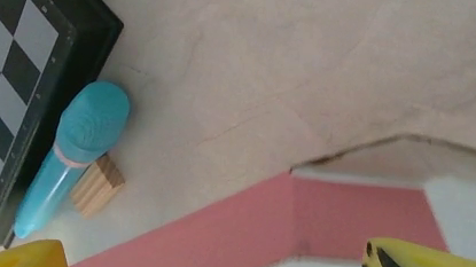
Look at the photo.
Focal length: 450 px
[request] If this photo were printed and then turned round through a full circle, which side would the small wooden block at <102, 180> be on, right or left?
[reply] Left
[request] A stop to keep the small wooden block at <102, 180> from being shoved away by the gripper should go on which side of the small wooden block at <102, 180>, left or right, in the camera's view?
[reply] Left
